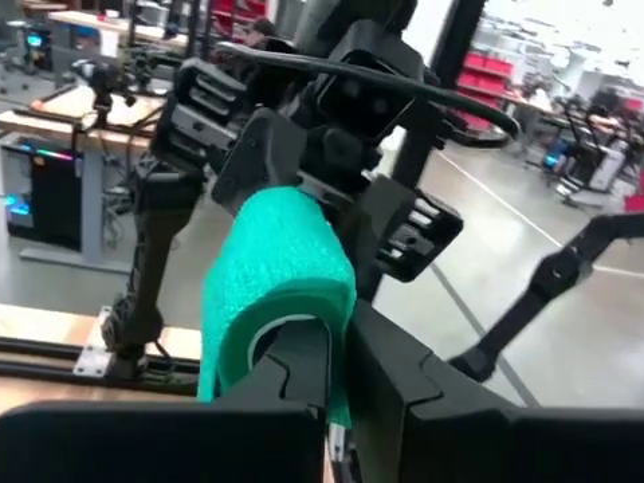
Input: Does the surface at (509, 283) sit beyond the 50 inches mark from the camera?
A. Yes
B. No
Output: A.
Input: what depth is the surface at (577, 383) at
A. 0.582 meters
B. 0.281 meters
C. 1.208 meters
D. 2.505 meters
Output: D.
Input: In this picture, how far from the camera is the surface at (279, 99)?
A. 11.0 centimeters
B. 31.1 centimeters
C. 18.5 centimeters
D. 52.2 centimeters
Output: B.
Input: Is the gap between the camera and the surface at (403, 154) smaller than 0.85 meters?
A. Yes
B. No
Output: A.
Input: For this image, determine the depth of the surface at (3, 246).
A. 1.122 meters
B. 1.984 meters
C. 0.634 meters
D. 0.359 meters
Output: B.
